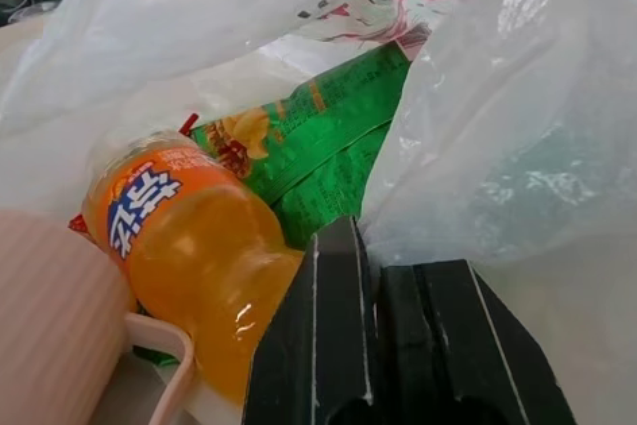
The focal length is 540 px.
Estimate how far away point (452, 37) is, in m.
0.086
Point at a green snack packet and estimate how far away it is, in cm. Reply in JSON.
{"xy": [324, 143], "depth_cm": 18.3}
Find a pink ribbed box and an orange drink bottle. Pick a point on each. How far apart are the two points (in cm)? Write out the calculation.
Pink ribbed box: at (2, 354), depth ≈ 14.6 cm
Orange drink bottle: at (196, 258), depth ≈ 15.8 cm
Gap across the image ≈ 5.8 cm
Depth gap = 15.8 − 14.6 = 1.2 cm
Distance = √(gap across the image² + depth gap²) = √(5.8² + 1.2²) = 5.9 cm
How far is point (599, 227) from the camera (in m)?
0.079
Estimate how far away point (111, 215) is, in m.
0.183
